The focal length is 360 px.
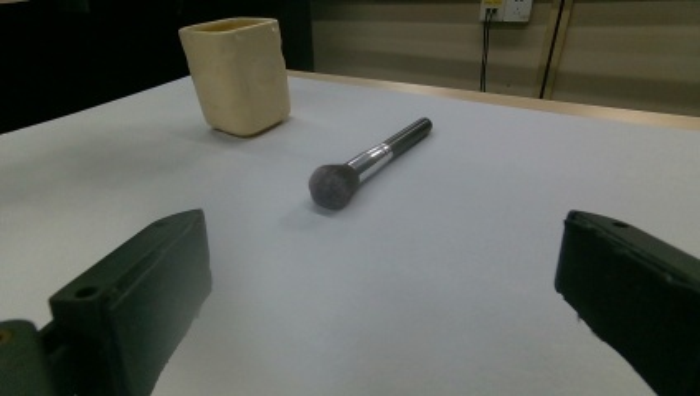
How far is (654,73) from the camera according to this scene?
1.164m

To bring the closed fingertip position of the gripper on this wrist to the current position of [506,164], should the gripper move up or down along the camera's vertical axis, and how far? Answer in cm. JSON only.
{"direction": "up", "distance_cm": 3.5}

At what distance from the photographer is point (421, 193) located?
278 millimetres

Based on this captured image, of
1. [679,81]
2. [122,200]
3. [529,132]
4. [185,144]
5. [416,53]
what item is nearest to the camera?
[122,200]

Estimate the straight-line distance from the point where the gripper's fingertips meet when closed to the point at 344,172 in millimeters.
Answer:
155

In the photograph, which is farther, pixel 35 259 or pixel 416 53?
pixel 416 53

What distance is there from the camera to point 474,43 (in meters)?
1.383

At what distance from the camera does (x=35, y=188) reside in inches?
12.97

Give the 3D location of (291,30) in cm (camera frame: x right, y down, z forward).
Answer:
(-21.3, -61.4, 131.6)

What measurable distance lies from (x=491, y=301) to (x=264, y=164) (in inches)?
9.10

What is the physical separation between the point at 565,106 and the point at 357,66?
54.13 inches

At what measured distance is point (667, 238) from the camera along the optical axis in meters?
0.217

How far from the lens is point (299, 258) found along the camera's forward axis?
0.750ft

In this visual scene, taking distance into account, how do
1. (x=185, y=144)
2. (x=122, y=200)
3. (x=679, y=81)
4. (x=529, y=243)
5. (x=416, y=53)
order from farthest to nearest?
(x=416, y=53), (x=679, y=81), (x=185, y=144), (x=122, y=200), (x=529, y=243)

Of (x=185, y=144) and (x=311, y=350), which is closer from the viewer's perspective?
(x=311, y=350)

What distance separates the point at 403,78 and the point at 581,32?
2.225ft

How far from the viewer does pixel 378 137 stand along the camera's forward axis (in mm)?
367

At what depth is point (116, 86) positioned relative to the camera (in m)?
0.870

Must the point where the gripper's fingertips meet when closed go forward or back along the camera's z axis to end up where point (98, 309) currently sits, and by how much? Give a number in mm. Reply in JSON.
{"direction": "back", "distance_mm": 59}

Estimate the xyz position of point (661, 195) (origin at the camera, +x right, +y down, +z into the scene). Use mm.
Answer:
(221, -1, 253)

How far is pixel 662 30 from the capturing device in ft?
3.617

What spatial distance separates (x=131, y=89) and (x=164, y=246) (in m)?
1.017

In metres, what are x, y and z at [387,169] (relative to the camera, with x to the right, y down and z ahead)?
(0.033, -0.025, 0.313)

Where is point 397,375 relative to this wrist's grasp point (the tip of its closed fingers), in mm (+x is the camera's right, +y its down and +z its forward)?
(13, 74, 48)

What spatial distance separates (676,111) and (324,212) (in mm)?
1473

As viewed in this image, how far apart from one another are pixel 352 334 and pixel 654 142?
0.323 metres

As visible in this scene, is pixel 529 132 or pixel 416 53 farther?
pixel 416 53
